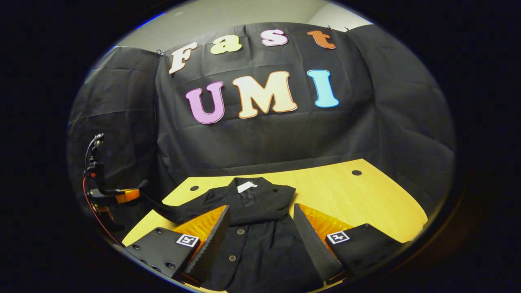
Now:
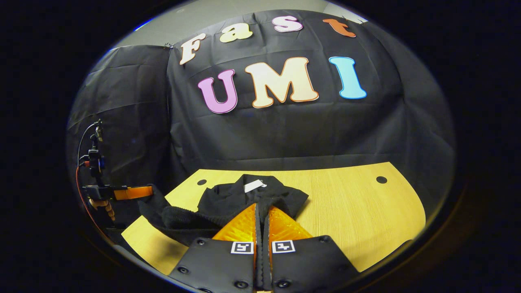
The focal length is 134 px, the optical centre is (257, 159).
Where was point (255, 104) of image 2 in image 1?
[241, 115]
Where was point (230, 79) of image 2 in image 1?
[219, 91]
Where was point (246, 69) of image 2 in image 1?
[234, 82]
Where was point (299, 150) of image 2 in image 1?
[281, 155]
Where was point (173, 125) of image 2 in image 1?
[160, 134]
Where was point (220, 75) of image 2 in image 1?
[208, 87]
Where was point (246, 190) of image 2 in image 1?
[239, 191]
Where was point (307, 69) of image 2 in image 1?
[288, 82]
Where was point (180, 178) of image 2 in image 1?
[168, 188]
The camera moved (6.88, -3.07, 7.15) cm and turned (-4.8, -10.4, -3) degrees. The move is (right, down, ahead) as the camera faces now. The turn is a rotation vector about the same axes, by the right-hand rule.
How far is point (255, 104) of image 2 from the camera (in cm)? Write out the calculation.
In image 1: (241, 115)
Lens distortion: too large to triangulate
Depth: about 70.9 cm
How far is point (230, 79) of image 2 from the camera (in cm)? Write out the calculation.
In image 1: (219, 91)
Lens distortion: too large to triangulate
Depth: about 66.4 cm
